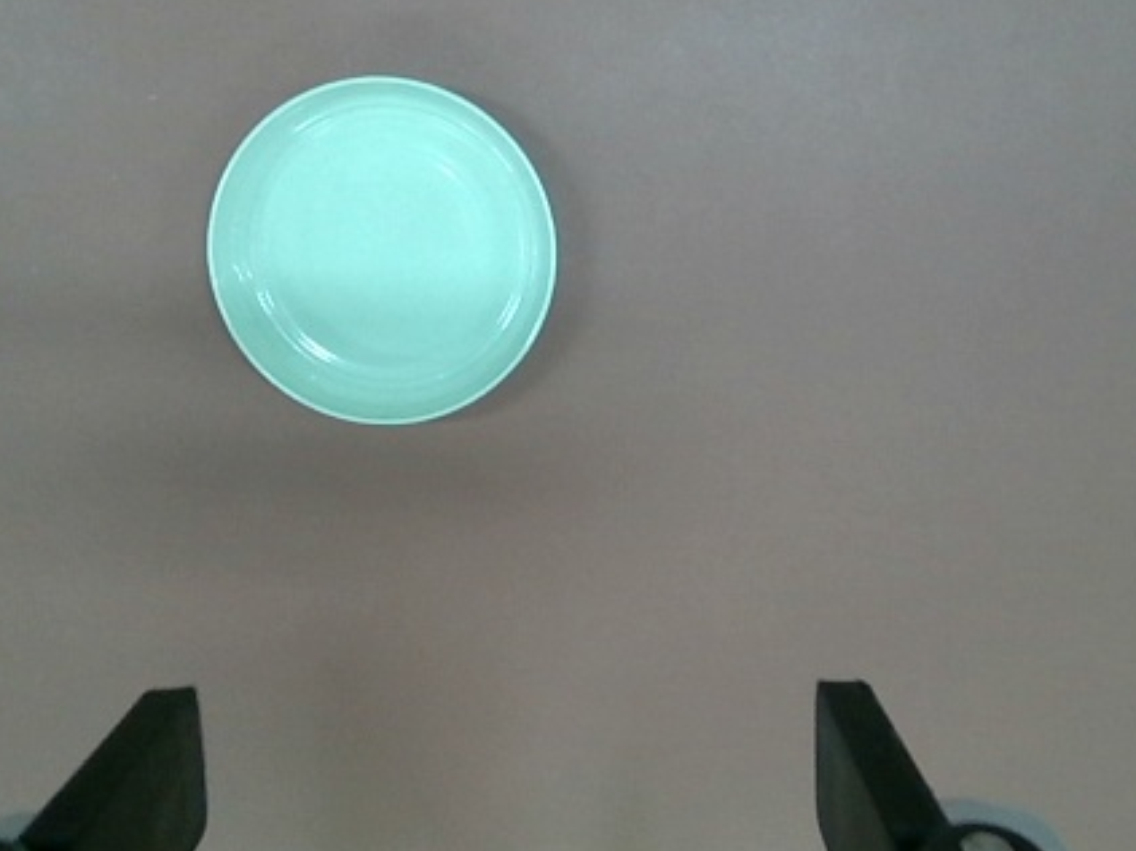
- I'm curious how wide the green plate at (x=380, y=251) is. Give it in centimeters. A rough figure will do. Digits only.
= 20
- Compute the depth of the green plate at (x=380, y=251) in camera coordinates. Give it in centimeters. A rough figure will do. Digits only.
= 61
